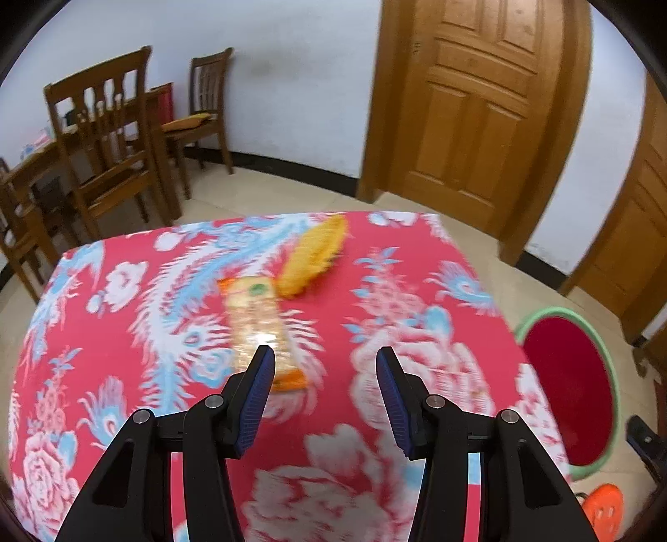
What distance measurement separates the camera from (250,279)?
0.208 metres

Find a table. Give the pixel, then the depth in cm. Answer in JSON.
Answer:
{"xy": [137, 363], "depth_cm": 16.5}

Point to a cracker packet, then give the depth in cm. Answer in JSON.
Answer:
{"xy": [256, 321], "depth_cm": 18.0}

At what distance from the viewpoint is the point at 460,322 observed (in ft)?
0.718

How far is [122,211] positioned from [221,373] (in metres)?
1.833

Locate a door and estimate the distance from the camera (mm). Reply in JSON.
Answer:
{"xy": [480, 104], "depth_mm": 895}

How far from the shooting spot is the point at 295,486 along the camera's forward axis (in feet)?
0.406

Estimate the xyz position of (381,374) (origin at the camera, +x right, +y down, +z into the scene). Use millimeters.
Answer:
(24, 39, 106)

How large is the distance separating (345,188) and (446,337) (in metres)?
1.374

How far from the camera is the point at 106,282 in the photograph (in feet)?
0.712

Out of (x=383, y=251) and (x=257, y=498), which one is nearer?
(x=257, y=498)

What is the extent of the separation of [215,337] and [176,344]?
3.6 cm

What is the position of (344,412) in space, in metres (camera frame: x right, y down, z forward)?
(0.011, 0.087, 0.162)

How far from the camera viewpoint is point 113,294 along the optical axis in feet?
0.681

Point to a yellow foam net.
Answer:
(314,254)

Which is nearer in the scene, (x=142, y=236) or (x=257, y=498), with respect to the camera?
(x=257, y=498)

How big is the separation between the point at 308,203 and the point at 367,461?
1.382 metres

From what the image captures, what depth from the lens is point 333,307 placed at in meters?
0.222

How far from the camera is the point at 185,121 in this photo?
117.9cm

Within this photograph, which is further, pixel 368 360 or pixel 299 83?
pixel 299 83

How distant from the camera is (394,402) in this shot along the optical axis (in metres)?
0.085
